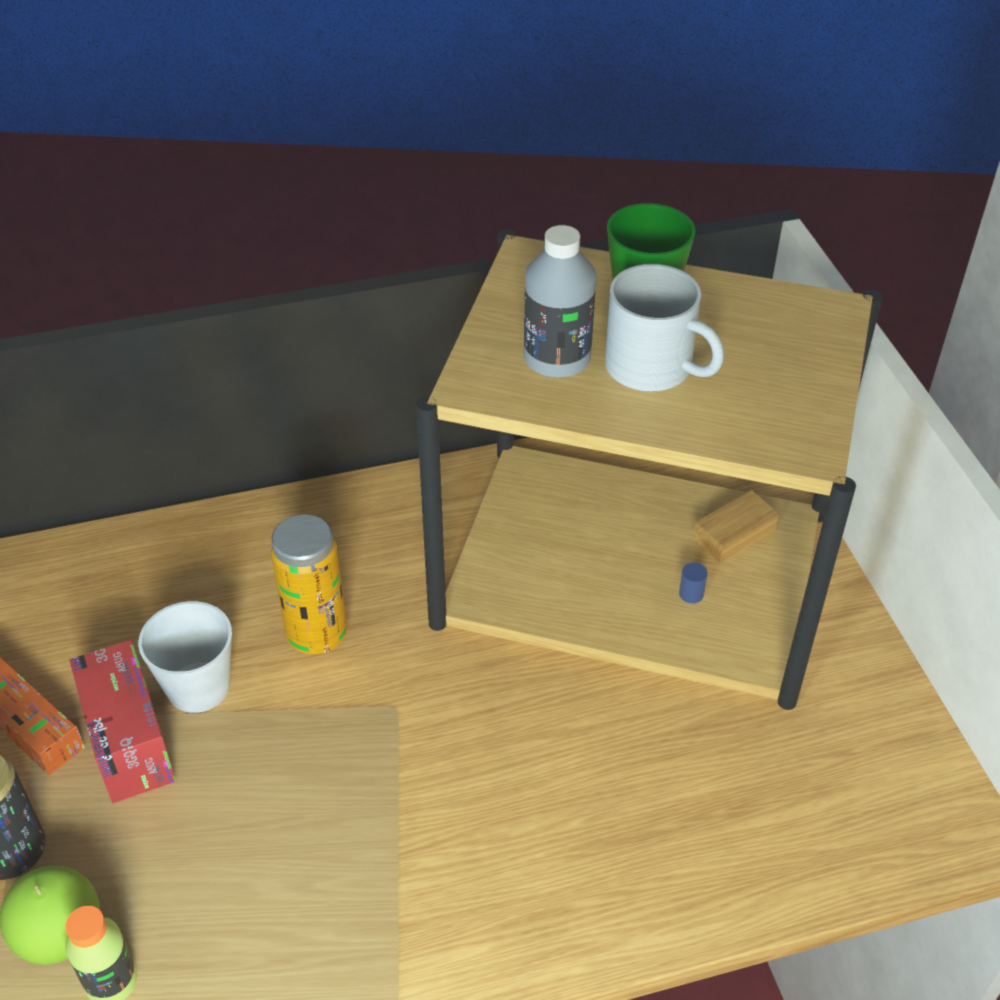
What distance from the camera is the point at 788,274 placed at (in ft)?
5.07

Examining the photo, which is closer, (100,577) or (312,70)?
(100,577)

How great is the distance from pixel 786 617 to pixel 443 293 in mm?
503

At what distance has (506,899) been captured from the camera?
1.24 meters

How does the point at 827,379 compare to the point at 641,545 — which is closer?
the point at 827,379

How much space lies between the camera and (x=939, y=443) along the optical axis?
1293 mm

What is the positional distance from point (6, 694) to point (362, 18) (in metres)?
2.51

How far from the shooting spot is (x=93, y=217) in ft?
11.35

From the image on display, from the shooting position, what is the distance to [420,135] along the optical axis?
143.68 inches

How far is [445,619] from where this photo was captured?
1443mm

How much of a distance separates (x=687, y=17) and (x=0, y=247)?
178.5 centimetres

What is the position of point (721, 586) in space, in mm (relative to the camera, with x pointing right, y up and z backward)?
(238, -93, -1470)

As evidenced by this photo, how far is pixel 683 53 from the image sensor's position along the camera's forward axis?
3.42 meters

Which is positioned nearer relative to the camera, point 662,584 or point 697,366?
point 697,366

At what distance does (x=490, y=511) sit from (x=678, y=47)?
2.24 meters

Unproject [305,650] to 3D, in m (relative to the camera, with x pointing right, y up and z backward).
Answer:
(-0.202, -0.156, -1.416)

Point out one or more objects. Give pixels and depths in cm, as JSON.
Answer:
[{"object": "cylinder", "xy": [693, 582], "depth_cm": 142.9}, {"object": "cup", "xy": [189, 649], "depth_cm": 140.1}]

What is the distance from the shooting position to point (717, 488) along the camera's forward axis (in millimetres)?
1572
